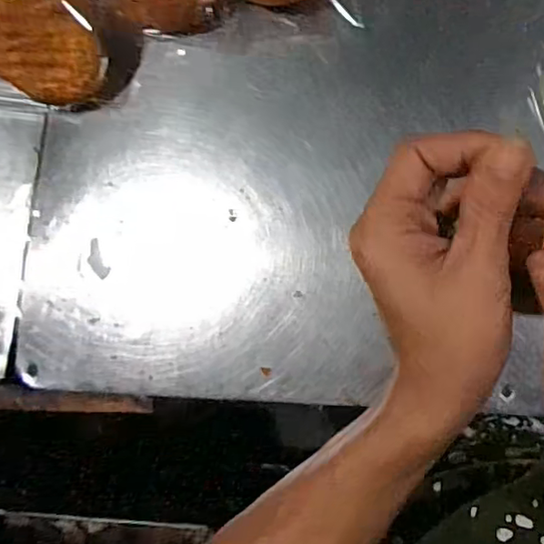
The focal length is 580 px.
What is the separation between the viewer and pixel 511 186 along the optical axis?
0.670 feet

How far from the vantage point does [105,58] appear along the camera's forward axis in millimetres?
540

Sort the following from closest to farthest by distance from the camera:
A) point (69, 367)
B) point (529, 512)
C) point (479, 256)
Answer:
point (479, 256) → point (529, 512) → point (69, 367)

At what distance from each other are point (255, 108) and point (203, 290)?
16.0 cm

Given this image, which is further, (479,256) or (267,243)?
(267,243)

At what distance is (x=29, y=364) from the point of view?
563 millimetres

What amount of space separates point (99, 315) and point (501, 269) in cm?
39.7

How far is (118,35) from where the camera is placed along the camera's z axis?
535 millimetres

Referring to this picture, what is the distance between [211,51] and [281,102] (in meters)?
0.075

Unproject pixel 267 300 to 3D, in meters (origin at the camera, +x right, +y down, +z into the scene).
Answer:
(0.003, 0.022, 0.501)

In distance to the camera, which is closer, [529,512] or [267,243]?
[529,512]

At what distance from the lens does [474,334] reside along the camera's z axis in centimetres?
22.2

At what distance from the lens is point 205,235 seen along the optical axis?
52.0 centimetres

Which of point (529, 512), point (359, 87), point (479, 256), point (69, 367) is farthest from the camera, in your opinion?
point (69, 367)

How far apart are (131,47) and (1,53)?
0.315 feet

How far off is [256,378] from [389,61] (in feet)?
0.959

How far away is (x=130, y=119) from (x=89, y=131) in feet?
0.115

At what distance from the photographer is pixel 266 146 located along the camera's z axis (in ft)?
1.666

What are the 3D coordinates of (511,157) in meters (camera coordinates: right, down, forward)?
(0.089, -0.042, 0.200)

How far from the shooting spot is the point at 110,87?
54.7cm

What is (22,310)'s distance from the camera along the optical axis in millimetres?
562

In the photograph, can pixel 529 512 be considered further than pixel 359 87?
No

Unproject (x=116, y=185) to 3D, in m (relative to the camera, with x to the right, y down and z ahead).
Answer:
(-0.121, -0.076, 0.546)
